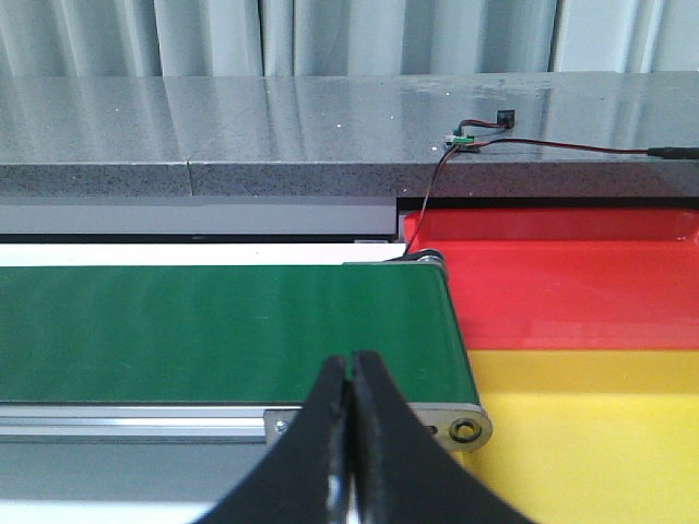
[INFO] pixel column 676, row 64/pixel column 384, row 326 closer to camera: pixel column 384, row 326
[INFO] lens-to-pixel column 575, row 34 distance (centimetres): 106.6
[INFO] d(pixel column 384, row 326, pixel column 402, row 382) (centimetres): 5.2
